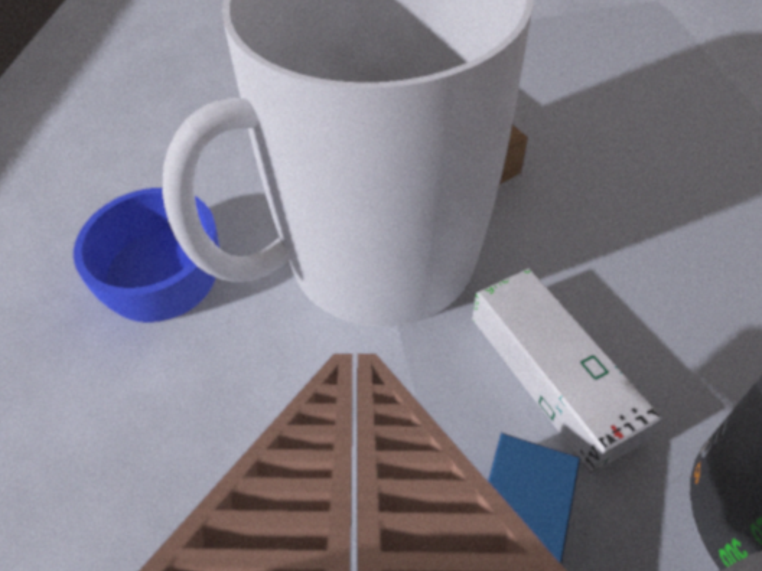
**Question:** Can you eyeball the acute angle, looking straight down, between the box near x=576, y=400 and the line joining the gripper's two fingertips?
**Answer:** 62°

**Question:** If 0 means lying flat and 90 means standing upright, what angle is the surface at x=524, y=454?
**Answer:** 0°

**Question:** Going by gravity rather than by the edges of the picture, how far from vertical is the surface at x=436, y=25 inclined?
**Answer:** 1°

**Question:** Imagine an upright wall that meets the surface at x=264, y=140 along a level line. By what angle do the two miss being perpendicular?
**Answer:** 89°

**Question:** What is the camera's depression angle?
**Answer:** 54°

